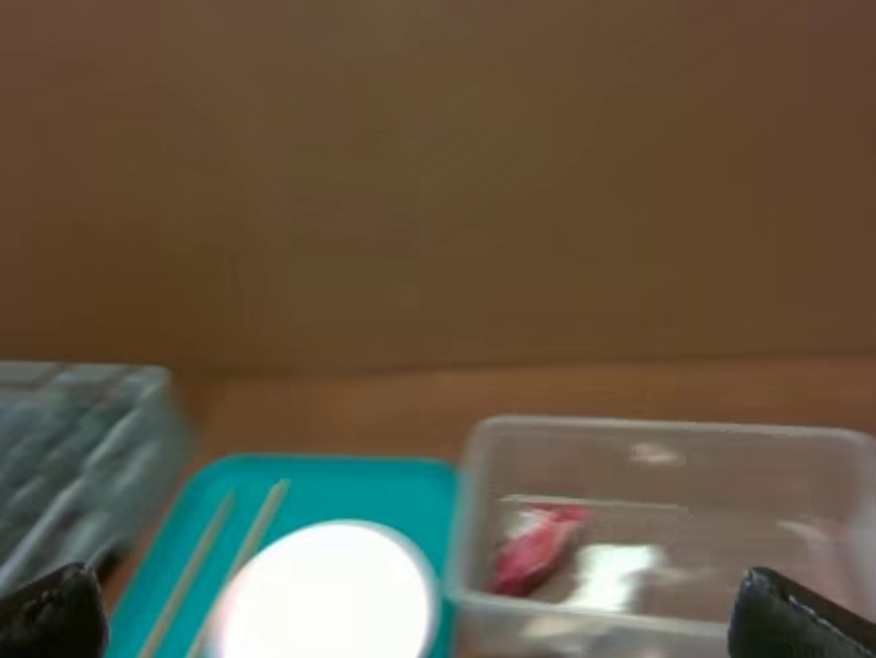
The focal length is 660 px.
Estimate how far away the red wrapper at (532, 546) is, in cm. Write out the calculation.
Actual span ≈ 5.0 cm
Endpoints: (509, 536), (562, 560)
Apparent span = √((562 - 509)² + (560 - 536)²) = 58 px
Distance from the camera = focal length · actual span / apparent span = 660 · 5.0 / 58 = 56.9 cm
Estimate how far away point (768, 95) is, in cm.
56.7
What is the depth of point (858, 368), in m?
0.69
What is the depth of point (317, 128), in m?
0.63
